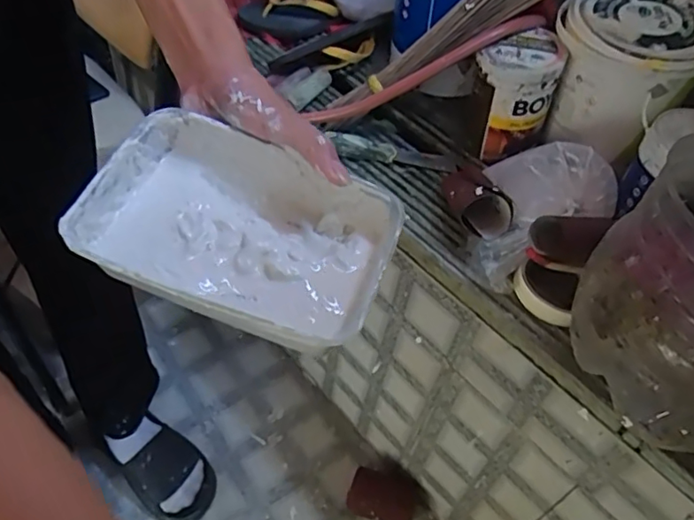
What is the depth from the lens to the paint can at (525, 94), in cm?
73.4
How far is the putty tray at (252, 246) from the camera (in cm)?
32.5
